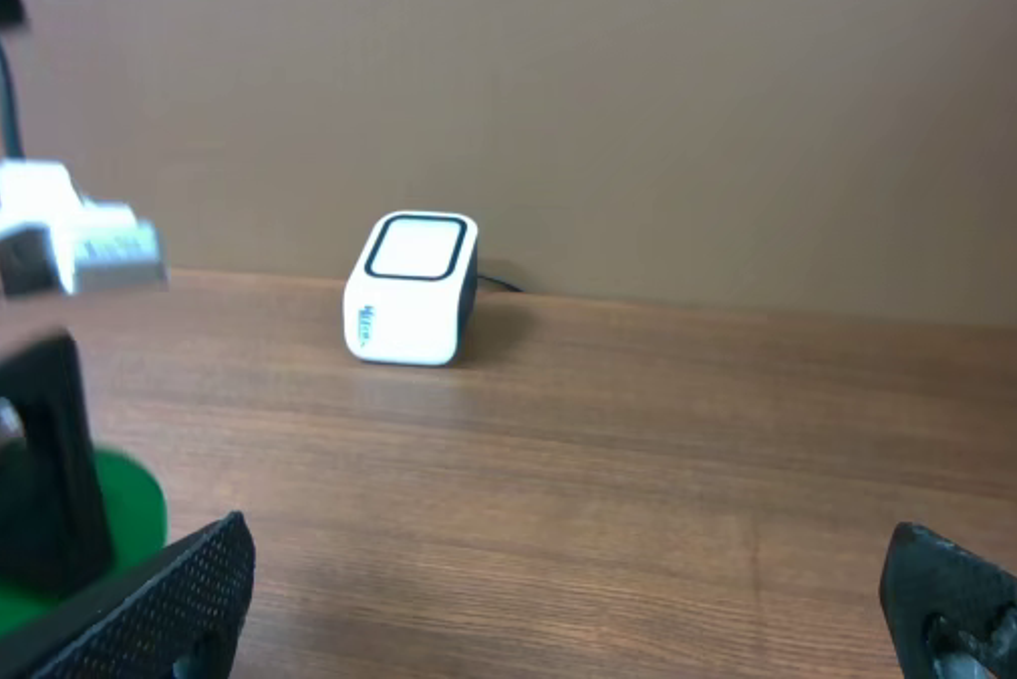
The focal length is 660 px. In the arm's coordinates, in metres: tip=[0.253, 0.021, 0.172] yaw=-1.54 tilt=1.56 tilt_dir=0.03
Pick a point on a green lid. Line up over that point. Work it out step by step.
Green lid: pixel (127, 514)
Where the gripper would land: below the image
Offset right in the image ≈ -0.144 m
Offset up in the image ≈ 0.094 m
Image right, in the arm's axes = (cos(yaw), sin(yaw)) = (cos(-1.54), sin(-1.54)) = (0.031, -1.000)
Image up, in the arm's axes = (-sin(yaw), cos(yaw)) = (1.000, 0.031)
Move = offset right × image right + offset up × image up = -0.144 × (0.031, -1.000) + 0.094 × (1.000, 0.031) = (0.090, 0.147) m
New position = tip + move = (0.253, 0.021) + (0.090, 0.147) = (0.343, 0.168) m
Distance to move = √(0.090² + 0.147²) = 0.172 m
Lined up to begin with (within 0.02 m)? 0.172 ≥ 0.02, so no
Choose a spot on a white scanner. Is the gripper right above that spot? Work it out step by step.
White scanner: pixel (413, 285)
Where the gripper would land: below the image
Offset right in the image ≈ -0.117 m
Offset up in the image ≈ 0.387 m
Image right, in the arm's axes = (cos(yaw), sin(yaw)) = (cos(-1.54), sin(-1.54)) = (0.031, -1.000)
Image up, in the arm's axes = (-sin(yaw), cos(yaw)) = (1.000, 0.031)
Move = offset right × image right + offset up × image up = -0.117 × (0.031, -1.000) + 0.387 × (1.000, 0.031) = (0.383, 0.129) m
New position = tip + move = (0.253, 0.021) + (0.383, 0.129) = (0.636, 0.150) m
Distance to move = √(0.383² + 0.129²) = 0.404 m
Lined up (within 0.02 m)? 0.404 ≥ 0.02, so no
